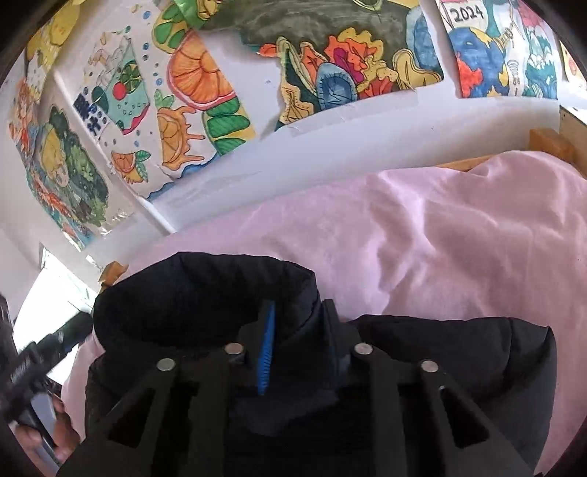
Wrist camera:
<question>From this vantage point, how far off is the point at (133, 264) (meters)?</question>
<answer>Its depth is about 0.336 m.</answer>
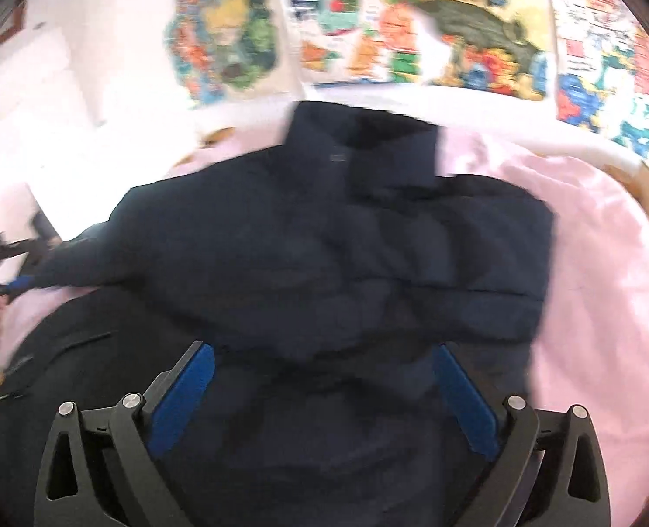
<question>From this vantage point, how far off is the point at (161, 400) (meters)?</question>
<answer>Its depth is about 0.066 m.</answer>
